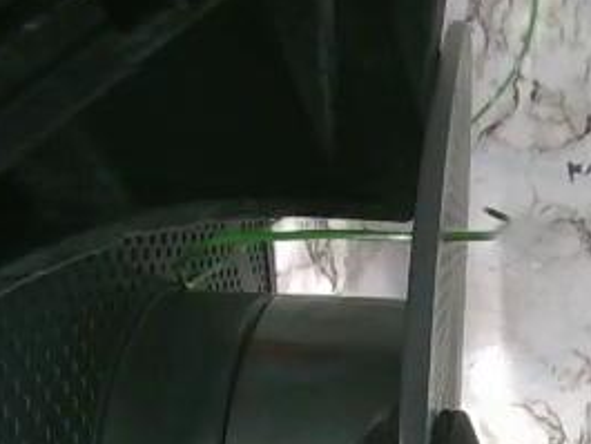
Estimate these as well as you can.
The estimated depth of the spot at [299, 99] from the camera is 0.130 metres.
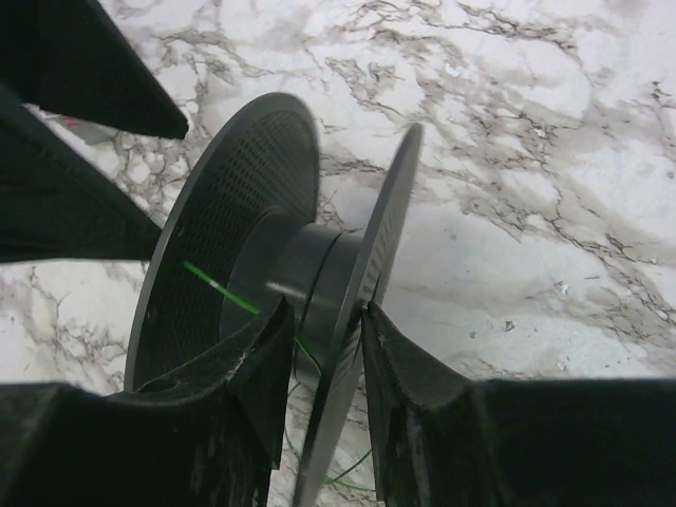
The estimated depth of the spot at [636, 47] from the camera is 0.307 metres.
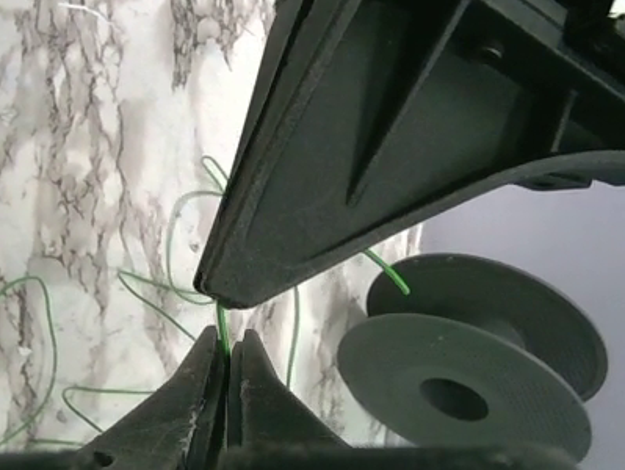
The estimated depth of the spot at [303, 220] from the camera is 0.133 metres.
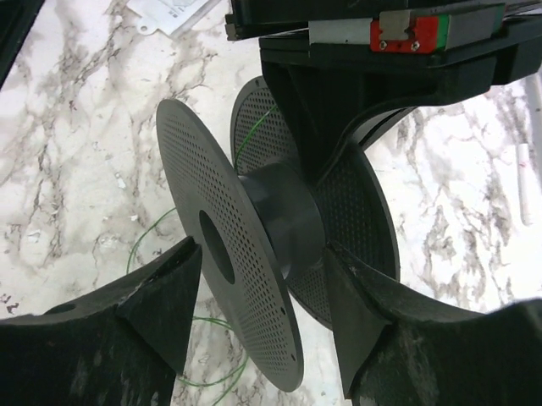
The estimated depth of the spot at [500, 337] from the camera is 0.037 metres.
